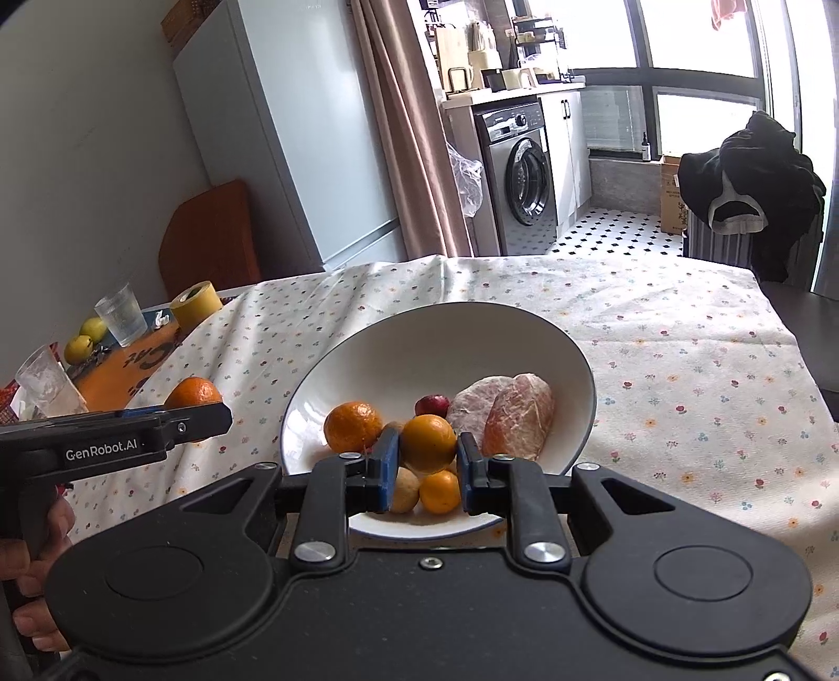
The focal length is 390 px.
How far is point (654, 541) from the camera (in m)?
0.05
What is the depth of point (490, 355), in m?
0.30
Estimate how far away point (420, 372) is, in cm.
31.1
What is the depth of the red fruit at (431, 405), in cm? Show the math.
Actual span ≈ 2.3 cm
Endpoints: (415, 404), (449, 407)
Span in pixels = sqrt((449 - 415)^2 + (407 - 404)^2) = 34 px
Distance = focal length * actual span / span in pixels = 390 * 2.3 / 34 = 26.4 cm
